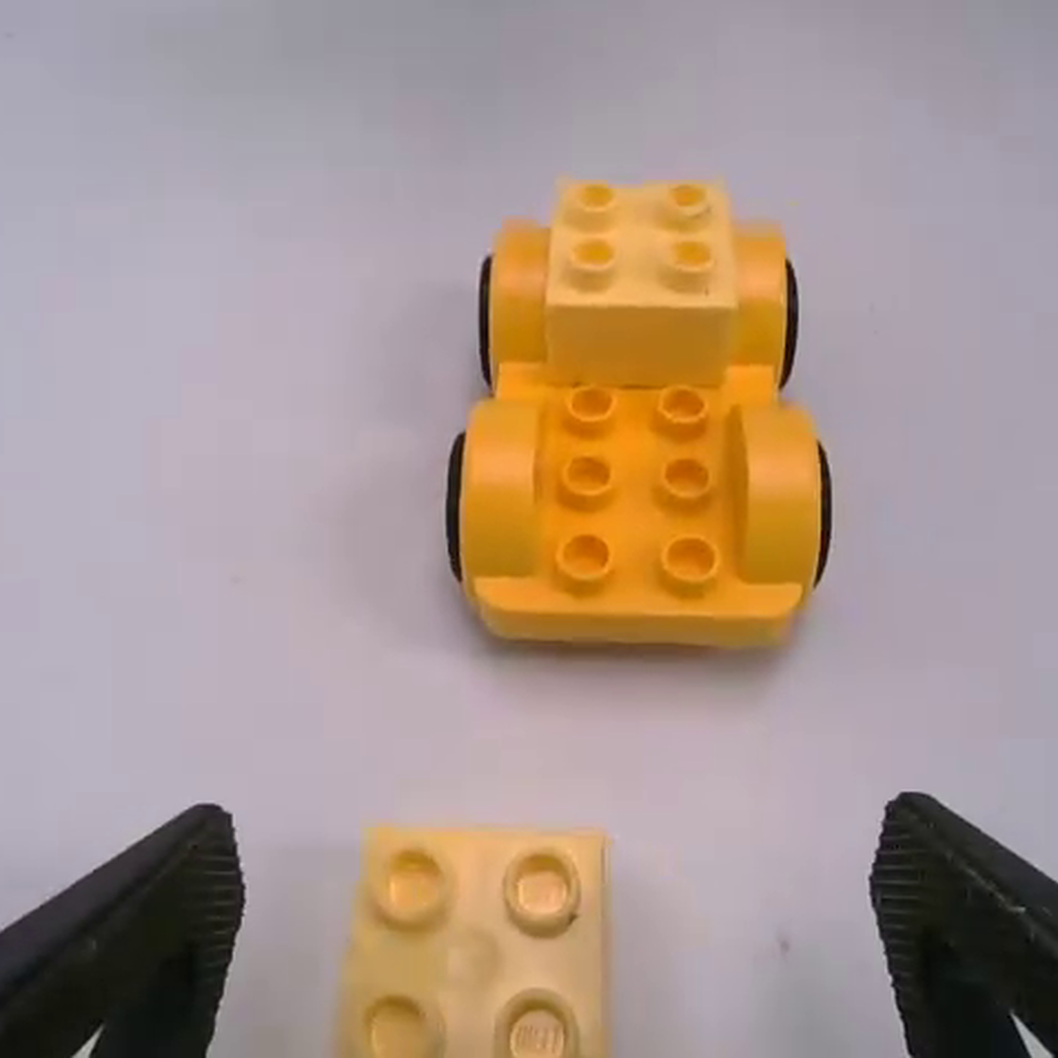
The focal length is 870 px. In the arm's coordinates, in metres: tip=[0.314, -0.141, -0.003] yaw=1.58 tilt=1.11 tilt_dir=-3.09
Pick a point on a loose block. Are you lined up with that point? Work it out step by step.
Loose block: at (473, 959)
Spot straight below the gripper: (570, 884)
Gap right in the image ≈ -0.012 m
Gap up in the image ≈ -0.008 m
Image right, in the arm's axes = (cos(yaw), sin(yaw)) = (cos(1.58), sin(1.58)) = (-0.009, 1.000)
Image up, in the arm's axes = (-sin(yaw), cos(yaw)) = (-1.000, -0.009)
Move = gap right * image right + gap up * image up = -0.012 * (-0.009, 1.000) + (-0.008) * (-1.000, -0.009) = (0.008, -0.012) m
New position = tip + move = (0.314, -0.141) + (0.008, -0.012) = (0.322, -0.153) m
Distance to move = sqrt(0.008^2 + (-0.012)^2) = 0.014 m
Lined up (within 0.02 m)? 0.014 < 0.02, so yes
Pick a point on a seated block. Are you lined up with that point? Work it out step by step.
Seated block: at (642, 327)
Spot straight below the gripper: (570, 884)
Gap right in the image ≈ 0.014 m
Gap up in the image ≈ 0.087 m
Image right, in the arm's axes = (cos(yaw), sin(yaw)) = (cos(1.58), sin(1.58)) = (-0.009, 1.000)
Image up, in the arm's axes = (-sin(yaw), cos(yaw)) = (-1.000, -0.009)
Move = gap right * image right + gap up * image up = 0.014 * (-0.009, 1.000) + 0.087 * (-1.000, -0.009) = (-0.087, 0.013) m
New position = tip + move = (0.314, -0.141) + (-0.087, 0.013) = (0.227, -0.128) m
Distance to move = sqrt((-0.087)^2 + 0.013^2) = 0.088 m
Lined up (within 0.02 m)? 0.088 >= 0.02, so no
